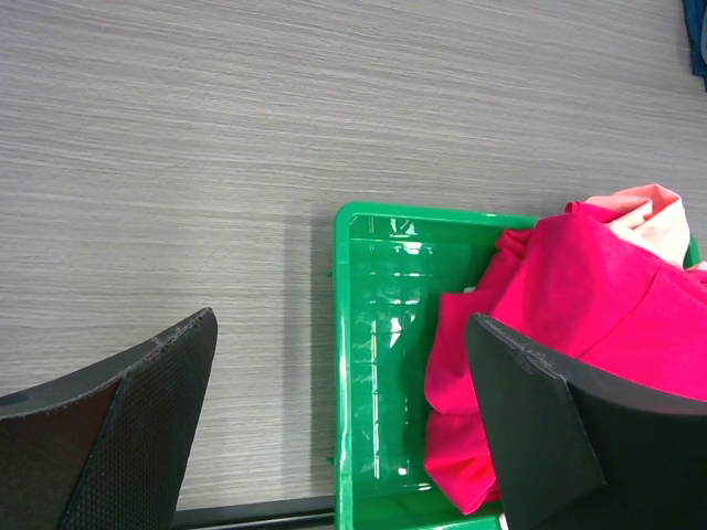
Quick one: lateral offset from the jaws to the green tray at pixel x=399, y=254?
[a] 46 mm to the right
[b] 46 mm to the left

a

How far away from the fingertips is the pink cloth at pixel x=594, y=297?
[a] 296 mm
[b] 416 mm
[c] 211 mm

c

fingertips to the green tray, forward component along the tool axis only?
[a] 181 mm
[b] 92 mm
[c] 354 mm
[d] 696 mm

a

